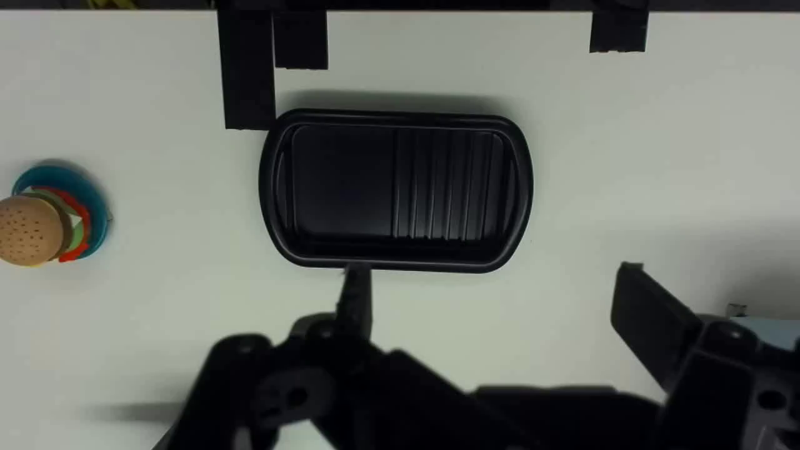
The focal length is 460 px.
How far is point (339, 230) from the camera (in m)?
0.474
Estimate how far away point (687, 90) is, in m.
0.429
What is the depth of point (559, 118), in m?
0.440
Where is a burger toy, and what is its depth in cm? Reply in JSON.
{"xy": [32, 230], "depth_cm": 41.9}
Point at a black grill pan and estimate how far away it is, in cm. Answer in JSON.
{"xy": [395, 194], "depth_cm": 46.1}
